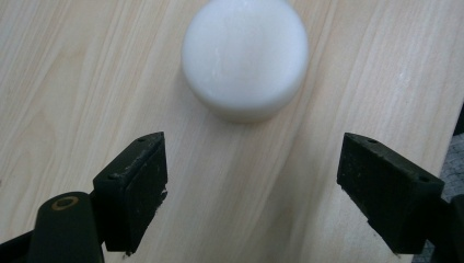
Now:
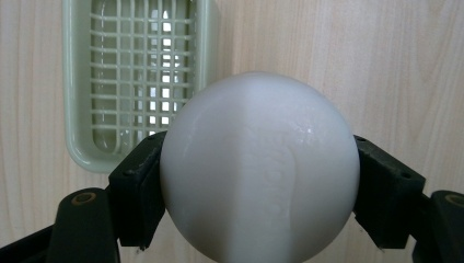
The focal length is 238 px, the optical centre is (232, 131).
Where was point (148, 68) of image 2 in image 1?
out of view
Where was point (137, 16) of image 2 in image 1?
out of view
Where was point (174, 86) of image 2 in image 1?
out of view
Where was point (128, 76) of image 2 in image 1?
out of view
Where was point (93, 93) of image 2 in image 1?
out of view
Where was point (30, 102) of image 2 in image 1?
out of view
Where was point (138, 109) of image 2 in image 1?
out of view
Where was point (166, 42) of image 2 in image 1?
out of view
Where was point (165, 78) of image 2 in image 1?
out of view
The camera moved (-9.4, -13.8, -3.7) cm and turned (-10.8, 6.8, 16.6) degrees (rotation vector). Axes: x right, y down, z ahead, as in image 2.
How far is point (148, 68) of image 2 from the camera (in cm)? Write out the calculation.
In image 1: out of view, so can't triangulate
Depth ≈ 15.4 cm
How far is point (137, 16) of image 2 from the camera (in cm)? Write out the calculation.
In image 1: out of view, so can't triangulate
Depth ≈ 14.8 cm
